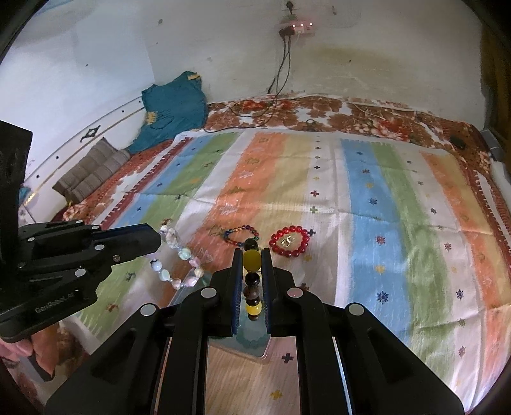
Quick check: width of the jewelry near (286, 242)? Tell me briefly. -> The jewelry near (286, 242) is approximately 6.6 cm in width.
If I'm looking through this camera, how far away is the jewelry near (286, 242)? Tell me briefly. -> Along the camera's viewing axis, the jewelry near (286, 242) is 35.9 cm out.
Estimate how far from the lens the teal garment near (176, 107) is. Tell me briefly. -> In camera coordinates, the teal garment near (176, 107) has a depth of 90.7 cm.
